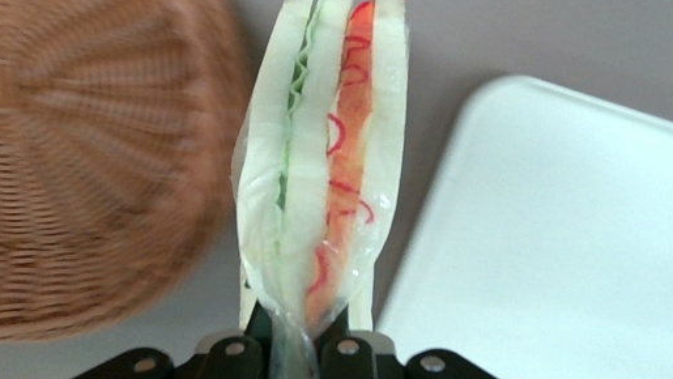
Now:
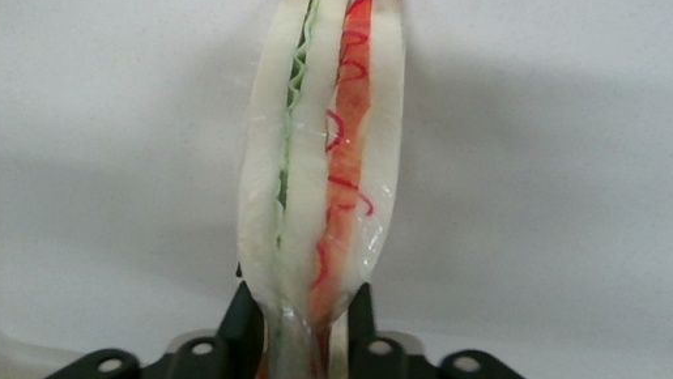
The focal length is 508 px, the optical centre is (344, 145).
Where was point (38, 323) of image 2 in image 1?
hidden
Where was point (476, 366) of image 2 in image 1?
on the gripper
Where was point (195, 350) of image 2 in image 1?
on the gripper
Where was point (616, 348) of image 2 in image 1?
out of view
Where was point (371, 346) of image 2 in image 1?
on the gripper
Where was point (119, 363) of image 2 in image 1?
on the gripper
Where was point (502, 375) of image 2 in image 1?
on the gripper
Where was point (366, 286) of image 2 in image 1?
on the gripper
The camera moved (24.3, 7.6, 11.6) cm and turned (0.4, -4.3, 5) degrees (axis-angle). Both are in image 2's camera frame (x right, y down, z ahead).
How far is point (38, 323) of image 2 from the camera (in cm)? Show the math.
Match in image 1: hidden, so can't triangulate
Depth ≈ 25.2 cm
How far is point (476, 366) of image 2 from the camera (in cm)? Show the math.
Match in image 1: it moves with the camera, so can't triangulate
Depth ≈ 10.7 cm
